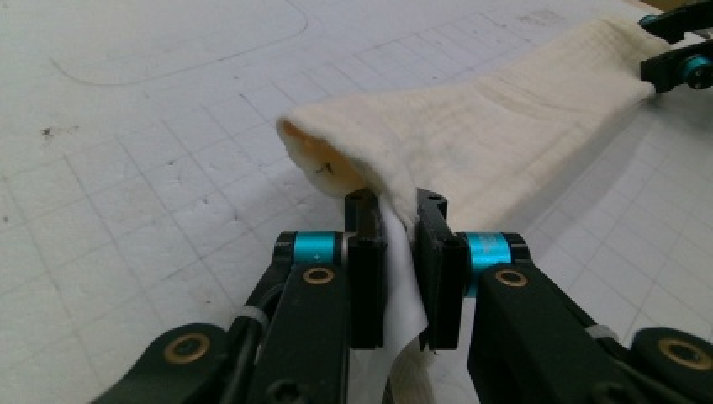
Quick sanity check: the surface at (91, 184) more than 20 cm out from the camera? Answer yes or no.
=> No
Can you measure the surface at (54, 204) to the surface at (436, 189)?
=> About 14.7 cm
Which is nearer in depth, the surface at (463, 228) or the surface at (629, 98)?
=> The surface at (463, 228)
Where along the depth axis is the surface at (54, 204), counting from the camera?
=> About 13.1 cm
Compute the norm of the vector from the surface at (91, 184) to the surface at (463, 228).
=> About 14.4 cm
